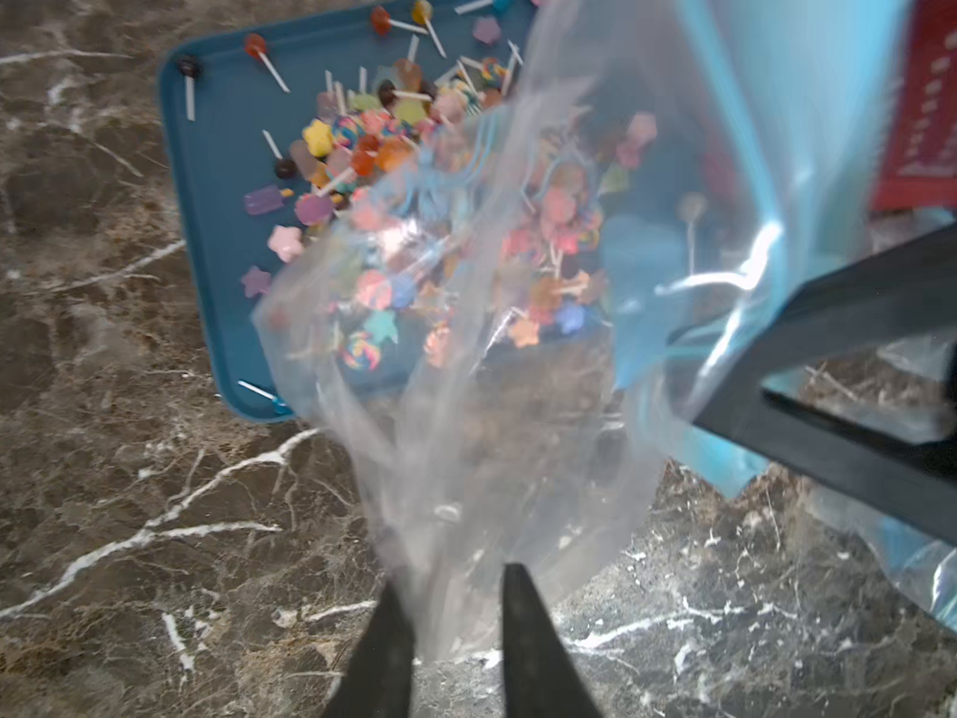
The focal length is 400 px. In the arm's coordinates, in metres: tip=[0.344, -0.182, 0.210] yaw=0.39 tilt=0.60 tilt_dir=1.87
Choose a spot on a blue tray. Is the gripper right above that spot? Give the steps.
Blue tray: pixel (222, 158)
Spot straight below the gripper: (458, 586)
Error right in the image ~ -0.162 m
Error up in the image ~ 0.214 m
Image right, in the arm's axes = (cos(yaw), sin(yaw)) = (cos(0.39), sin(0.39)) = (0.925, 0.380)
Image up, in the arm's axes = (-sin(yaw), cos(yaw)) = (-0.380, 0.925)
Move = error right * image right + error up * image up = -0.162 * (0.925, 0.380) + 0.214 * (-0.380, 0.925) = (-0.231, 0.136) m
Target = tip + move = (0.344, -0.182) + (-0.231, 0.136) = (0.113, -0.046) m
Length of the move = sqrt((-0.231)**2 + 0.136**2) = 0.268 m
Lined up (within 0.02 m)? 0.268 >= 0.02, so no
